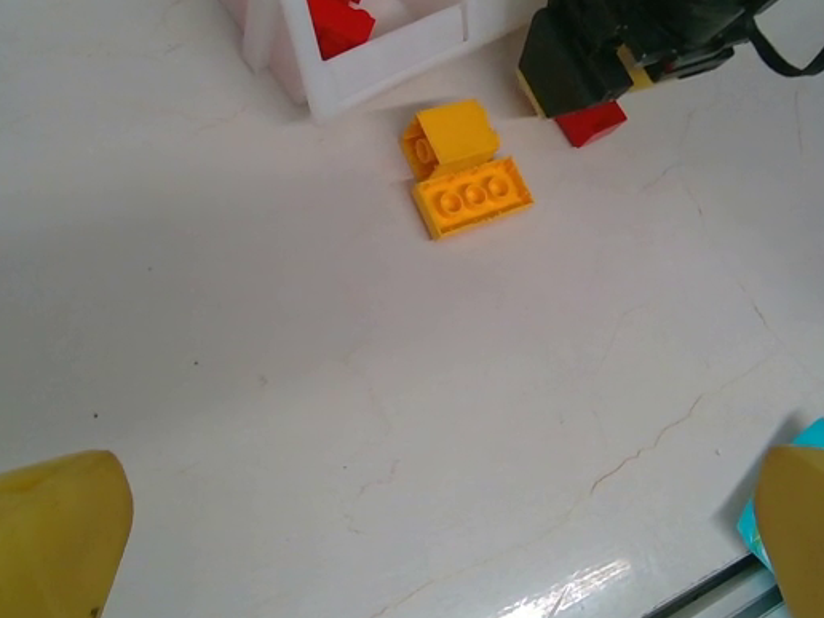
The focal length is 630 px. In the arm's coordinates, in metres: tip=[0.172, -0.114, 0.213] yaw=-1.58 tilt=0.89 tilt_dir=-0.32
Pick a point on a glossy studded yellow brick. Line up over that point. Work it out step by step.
Glossy studded yellow brick: pixel (459, 202)
Where the gripper would land: (276, 497)
Gap right in the image ≈ 0.083 m
Gap up in the image ≈ 0.148 m
Image right, in the arm's axes = (cos(yaw), sin(yaw)) = (cos(-1.58), sin(-1.58)) = (-0.009, -1.000)
Image up, in the arm's axes = (-sin(yaw), cos(yaw)) = (1.000, -0.009)
Move = gap right × image right + gap up × image up = 0.083 × (-0.009, -1.000) + 0.148 × (1.000, -0.009) = (0.147, -0.084) m
Goal = tip + move = (0.172, -0.114) + (0.147, -0.084) = (0.319, -0.198) m
Distance to move = √(0.147² + (-0.084)²) = 0.169 m
Lined up already (within 0.02 m)? 0.169 ≥ 0.02, so no
